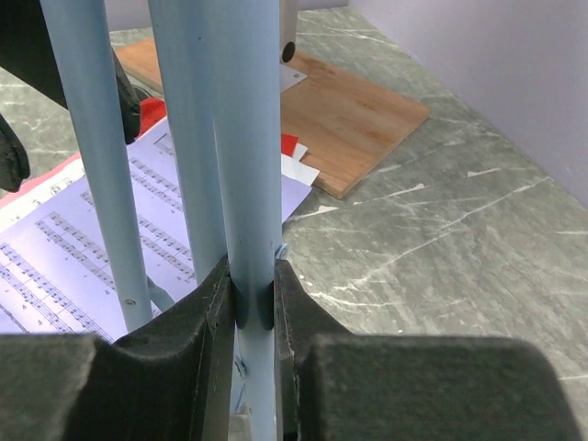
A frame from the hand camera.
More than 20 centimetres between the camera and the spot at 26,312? Yes
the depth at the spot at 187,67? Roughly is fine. Around 10 centimetres
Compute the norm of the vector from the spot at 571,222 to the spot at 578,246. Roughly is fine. Around 3 centimetres
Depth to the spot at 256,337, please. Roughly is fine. Around 13 centimetres
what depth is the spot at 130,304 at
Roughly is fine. Around 16 centimetres
